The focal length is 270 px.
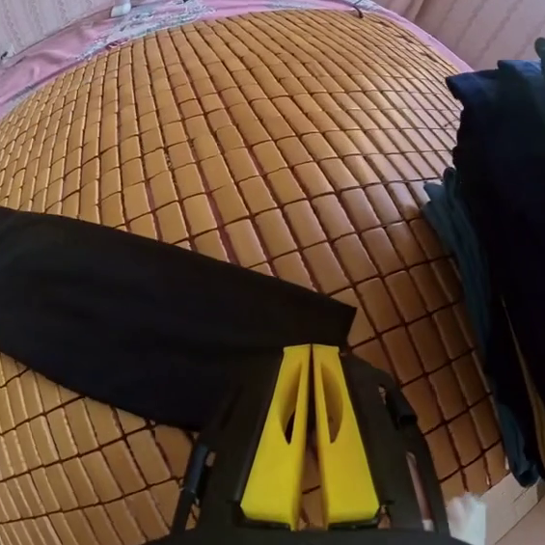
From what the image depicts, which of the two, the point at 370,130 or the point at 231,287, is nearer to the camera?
the point at 231,287

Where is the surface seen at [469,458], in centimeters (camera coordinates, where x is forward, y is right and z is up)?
(14.6, 16.2, -14.5)

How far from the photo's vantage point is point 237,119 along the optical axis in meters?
0.291

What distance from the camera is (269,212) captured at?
0.234 m

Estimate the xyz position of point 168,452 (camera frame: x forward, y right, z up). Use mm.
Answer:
(159, -81, -123)

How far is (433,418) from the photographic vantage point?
0.162 m

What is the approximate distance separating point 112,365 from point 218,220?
5.60 inches

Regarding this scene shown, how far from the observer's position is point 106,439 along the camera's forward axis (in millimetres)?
162

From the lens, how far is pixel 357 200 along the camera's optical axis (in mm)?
242

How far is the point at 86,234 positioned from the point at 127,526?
0.246 m

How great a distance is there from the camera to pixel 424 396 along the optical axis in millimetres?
170

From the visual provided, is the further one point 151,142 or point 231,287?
point 151,142

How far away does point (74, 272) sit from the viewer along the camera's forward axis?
8.11 inches

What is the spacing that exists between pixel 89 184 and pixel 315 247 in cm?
24.9

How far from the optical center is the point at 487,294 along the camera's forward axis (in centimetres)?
17.0

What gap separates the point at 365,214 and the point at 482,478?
262mm

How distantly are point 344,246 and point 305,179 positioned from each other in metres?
0.077

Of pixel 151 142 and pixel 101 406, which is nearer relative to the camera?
pixel 101 406

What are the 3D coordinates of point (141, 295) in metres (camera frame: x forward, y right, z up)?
(0.199, -0.101, -0.013)

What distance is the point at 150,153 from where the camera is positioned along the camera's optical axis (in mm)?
272

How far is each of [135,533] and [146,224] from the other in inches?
10.06
